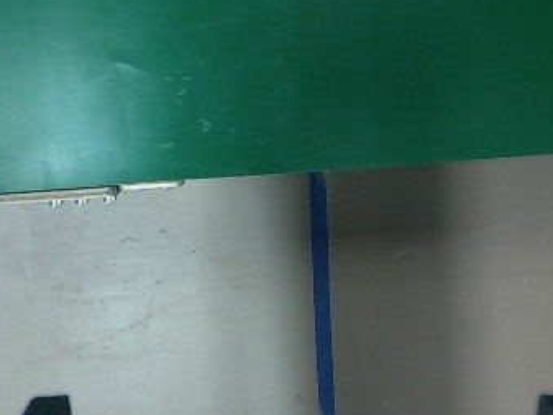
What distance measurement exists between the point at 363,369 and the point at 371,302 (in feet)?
0.145

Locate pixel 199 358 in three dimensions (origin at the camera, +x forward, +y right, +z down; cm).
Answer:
(48.8, -4.9, 9.4)

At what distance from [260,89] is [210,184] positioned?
0.098m

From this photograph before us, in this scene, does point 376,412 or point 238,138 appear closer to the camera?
point 238,138

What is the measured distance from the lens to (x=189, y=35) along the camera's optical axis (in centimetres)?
37.8

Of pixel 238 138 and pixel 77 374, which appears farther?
pixel 77 374

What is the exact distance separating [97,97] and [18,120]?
42mm

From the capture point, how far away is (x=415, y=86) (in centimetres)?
38.6

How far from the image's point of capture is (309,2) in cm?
37.6

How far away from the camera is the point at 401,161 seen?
0.393 m

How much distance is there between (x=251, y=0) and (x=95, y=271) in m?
0.200

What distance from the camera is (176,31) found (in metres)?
0.377

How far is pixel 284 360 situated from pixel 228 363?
0.035m

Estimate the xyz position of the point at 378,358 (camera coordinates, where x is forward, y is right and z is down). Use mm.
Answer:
(491, 64, 94)

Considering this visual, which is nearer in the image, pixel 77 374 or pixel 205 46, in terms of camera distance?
pixel 205 46

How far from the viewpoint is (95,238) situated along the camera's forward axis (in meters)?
0.469

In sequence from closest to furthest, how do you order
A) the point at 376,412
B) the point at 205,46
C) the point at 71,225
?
the point at 205,46
the point at 71,225
the point at 376,412

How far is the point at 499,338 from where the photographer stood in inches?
19.33

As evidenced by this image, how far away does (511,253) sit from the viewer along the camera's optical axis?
1.572ft

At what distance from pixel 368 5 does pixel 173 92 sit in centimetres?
10.8

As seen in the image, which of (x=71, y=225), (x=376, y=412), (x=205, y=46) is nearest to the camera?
(x=205, y=46)

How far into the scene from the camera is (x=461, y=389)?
497 mm

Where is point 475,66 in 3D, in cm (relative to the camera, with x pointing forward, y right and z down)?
(38.5, 10.1, -7.2)
